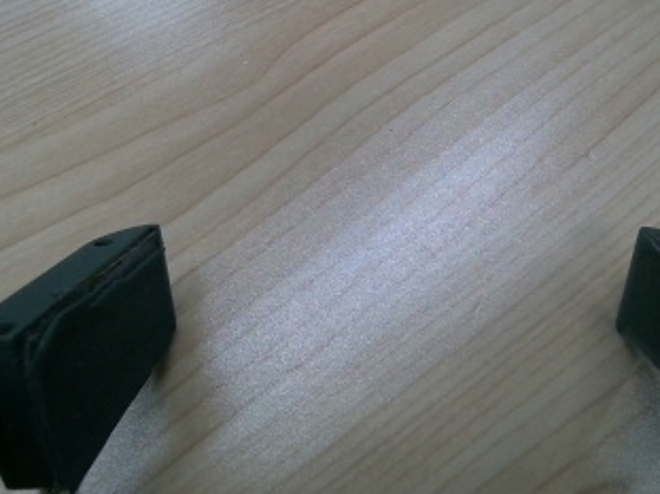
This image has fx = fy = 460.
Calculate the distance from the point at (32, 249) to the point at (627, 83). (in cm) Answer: I get 15.4 centimetres.
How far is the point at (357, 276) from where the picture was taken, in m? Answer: 0.101 metres.
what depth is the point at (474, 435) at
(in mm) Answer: Maybe 87 millimetres.
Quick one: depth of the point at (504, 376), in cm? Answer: That's 9.1 centimetres.
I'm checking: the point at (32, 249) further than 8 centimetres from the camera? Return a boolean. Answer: True
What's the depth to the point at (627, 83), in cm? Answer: I'd estimate 11.8 centimetres.
